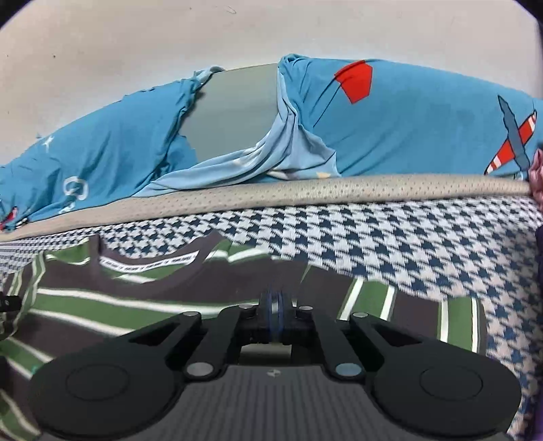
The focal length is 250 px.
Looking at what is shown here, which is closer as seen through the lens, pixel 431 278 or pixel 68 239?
pixel 431 278

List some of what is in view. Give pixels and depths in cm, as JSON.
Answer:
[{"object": "shirt", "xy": [112, 295], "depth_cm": 20.5}]

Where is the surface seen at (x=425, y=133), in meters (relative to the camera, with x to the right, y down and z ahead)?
(0.200, -0.135, 0.271)

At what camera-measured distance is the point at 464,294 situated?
162mm

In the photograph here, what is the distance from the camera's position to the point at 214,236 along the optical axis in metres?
0.239

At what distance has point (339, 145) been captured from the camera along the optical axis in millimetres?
292

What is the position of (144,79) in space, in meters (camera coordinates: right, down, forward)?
(-0.216, -0.262, 0.322)

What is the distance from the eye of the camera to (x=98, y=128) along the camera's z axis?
0.991ft

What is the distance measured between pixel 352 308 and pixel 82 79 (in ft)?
1.871

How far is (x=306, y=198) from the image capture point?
0.285 metres

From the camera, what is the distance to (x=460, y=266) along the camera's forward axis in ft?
0.603

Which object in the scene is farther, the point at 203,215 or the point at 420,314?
the point at 203,215

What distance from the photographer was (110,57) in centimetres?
29.3

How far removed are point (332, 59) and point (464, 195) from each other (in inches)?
9.82

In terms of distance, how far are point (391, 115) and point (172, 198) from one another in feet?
0.988

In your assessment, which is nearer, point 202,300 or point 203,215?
point 202,300

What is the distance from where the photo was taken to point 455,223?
227 millimetres

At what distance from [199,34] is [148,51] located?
0.302ft
